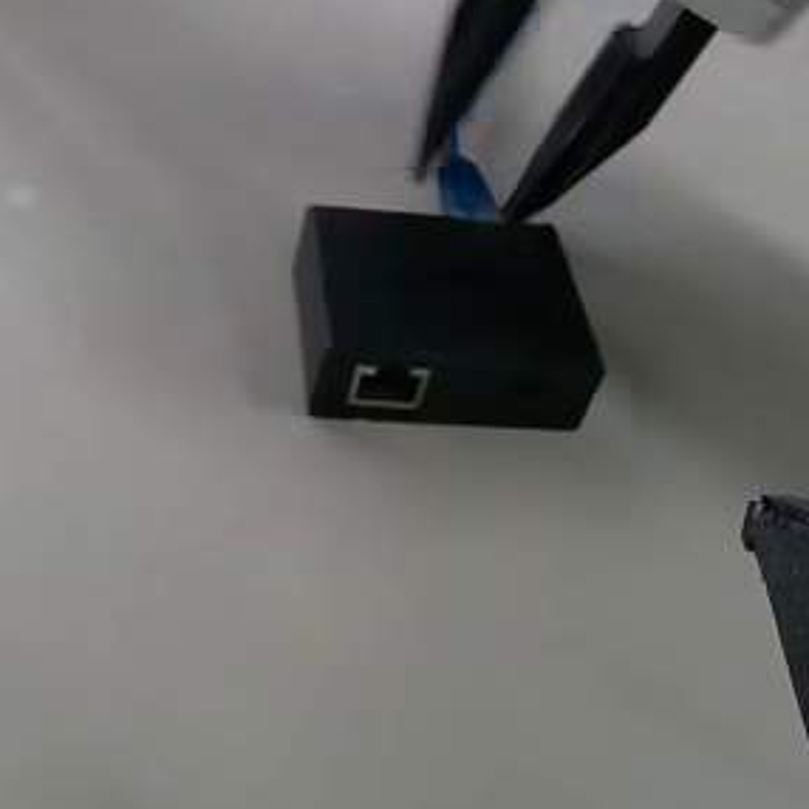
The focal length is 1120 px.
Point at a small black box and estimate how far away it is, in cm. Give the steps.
Position in the image: (434, 318)
Endpoints: (301, 310), (589, 328)
Apparent size = √((589 - 301)² + (328 - 310)²) = 289 px
Physical size ≈ 5.6 cm
Distance from the camera = focal length × physical size / apparent size = 1120 × 5.6 / 289 = 21.7 cm
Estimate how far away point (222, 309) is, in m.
0.215
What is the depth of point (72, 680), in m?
0.147
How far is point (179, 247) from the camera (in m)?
0.224
